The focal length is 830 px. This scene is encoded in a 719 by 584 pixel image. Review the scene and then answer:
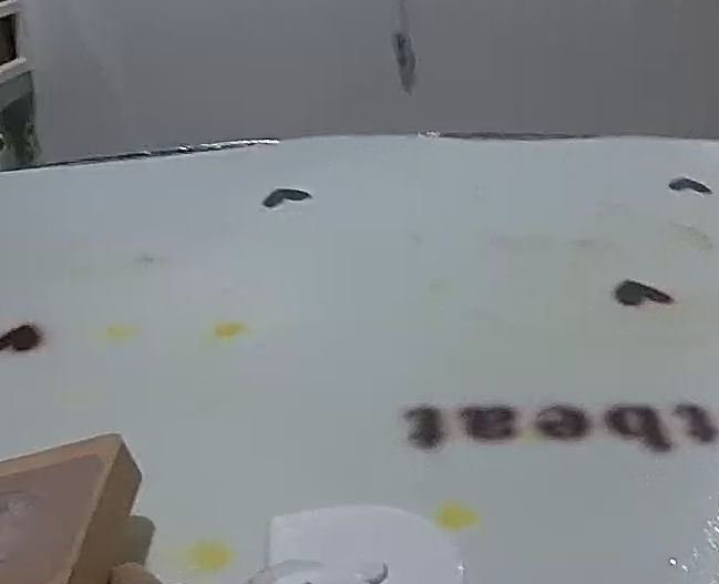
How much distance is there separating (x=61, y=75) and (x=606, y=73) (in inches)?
30.67

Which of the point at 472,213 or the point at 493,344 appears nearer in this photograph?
the point at 493,344

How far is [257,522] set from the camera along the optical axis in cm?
24.1

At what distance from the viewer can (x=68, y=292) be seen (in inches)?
15.62

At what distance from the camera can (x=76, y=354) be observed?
13.32 inches

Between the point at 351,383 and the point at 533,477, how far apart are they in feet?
0.271

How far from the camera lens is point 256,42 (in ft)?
3.670

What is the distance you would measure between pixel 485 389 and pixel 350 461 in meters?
0.064

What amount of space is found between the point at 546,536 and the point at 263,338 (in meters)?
0.156

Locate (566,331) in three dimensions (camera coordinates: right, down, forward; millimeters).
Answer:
(86, 15, 337)

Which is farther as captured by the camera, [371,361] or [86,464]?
[371,361]

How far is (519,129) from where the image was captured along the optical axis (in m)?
1.151

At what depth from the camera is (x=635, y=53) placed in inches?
43.24

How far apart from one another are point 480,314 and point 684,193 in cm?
21.2

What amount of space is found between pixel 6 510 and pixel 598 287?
27.0 cm

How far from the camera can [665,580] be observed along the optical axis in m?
0.210

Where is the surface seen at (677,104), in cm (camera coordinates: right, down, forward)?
(46.0, -28.3, 112.4)

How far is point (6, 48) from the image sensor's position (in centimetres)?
106.4

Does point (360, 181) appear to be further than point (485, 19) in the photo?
No

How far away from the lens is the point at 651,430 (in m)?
0.274

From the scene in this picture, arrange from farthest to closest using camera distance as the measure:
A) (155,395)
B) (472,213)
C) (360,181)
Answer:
(360,181) → (472,213) → (155,395)

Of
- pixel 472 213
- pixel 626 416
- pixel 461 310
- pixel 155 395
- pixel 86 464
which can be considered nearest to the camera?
pixel 86 464

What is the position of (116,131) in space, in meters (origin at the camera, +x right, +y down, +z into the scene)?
(-0.352, -0.244, 1.172)
